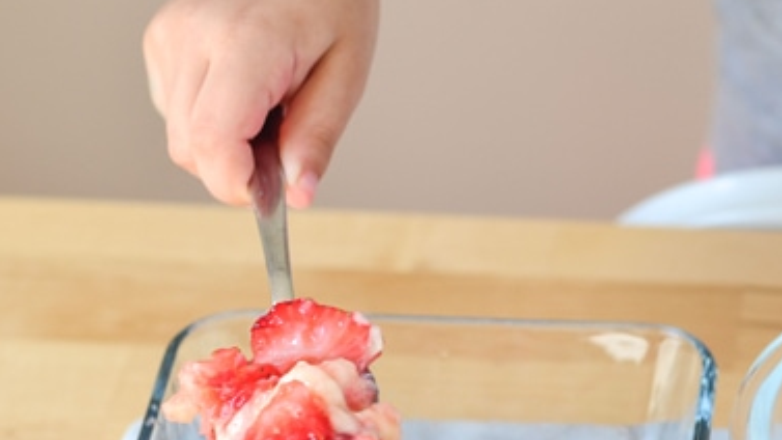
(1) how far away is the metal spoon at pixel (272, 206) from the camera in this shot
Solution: 706 mm
